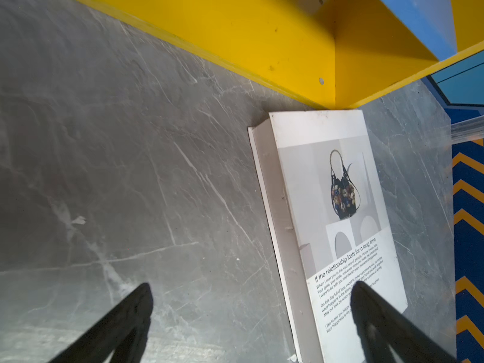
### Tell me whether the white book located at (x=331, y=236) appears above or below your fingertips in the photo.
above

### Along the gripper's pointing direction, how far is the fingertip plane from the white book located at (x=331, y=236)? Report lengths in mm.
approximately 108 millimetres

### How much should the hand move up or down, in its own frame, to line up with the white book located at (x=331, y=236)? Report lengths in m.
0.064 metres down

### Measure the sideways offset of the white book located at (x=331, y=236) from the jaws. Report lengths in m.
0.088 metres right

